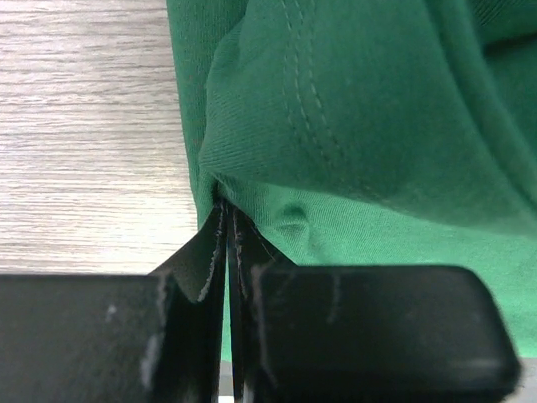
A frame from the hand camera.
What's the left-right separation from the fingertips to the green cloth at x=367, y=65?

My estimate is 33mm right.

